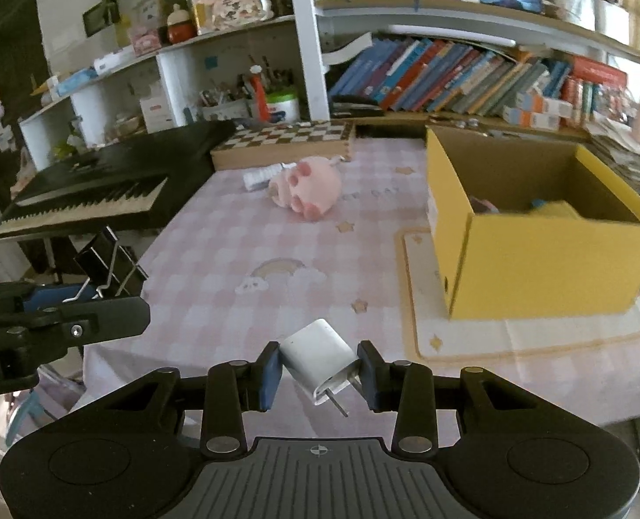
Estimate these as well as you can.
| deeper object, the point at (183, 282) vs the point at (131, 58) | The point at (131, 58) |
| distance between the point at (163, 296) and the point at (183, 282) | 31 millimetres |
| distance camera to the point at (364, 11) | 609 millimetres |
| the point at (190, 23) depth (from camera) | 614 millimetres |
